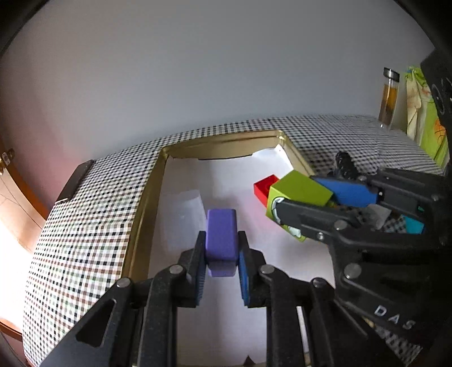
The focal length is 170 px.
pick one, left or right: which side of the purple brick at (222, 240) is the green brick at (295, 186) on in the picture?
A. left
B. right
B
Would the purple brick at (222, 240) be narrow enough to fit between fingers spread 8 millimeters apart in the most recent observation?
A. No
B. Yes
A
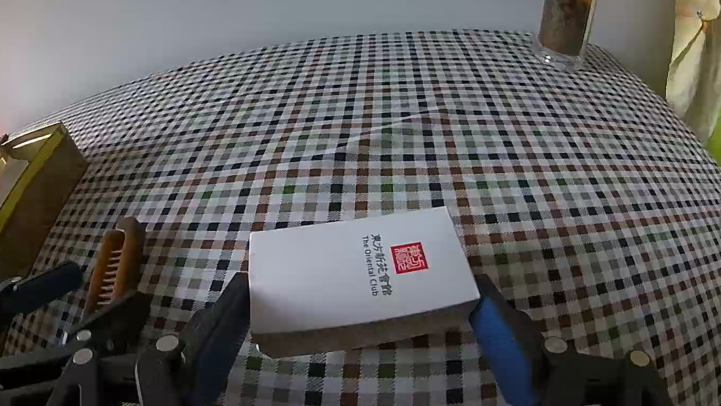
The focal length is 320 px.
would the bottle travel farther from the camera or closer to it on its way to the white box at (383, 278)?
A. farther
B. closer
B
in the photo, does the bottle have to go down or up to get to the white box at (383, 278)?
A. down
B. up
A
